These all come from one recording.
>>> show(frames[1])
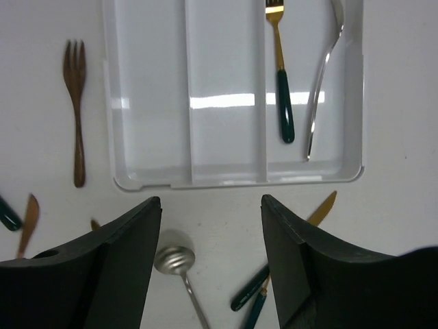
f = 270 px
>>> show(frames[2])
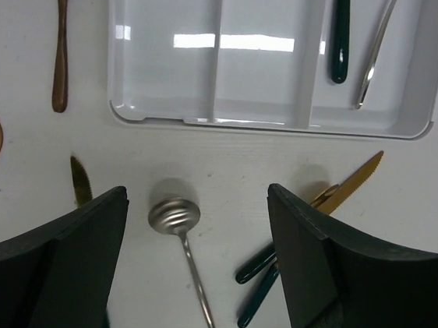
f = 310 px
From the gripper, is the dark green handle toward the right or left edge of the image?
right

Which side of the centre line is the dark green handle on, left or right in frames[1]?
right

